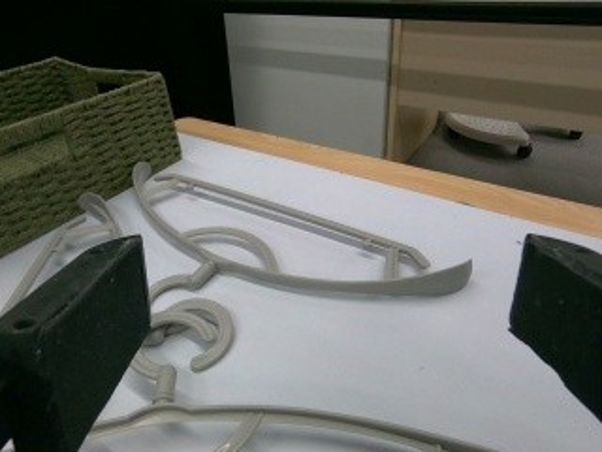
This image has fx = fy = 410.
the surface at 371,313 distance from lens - 33 cm
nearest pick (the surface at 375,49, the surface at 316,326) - the surface at 316,326
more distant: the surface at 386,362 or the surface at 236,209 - the surface at 236,209
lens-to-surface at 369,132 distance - 159 cm
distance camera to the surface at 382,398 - 27 cm
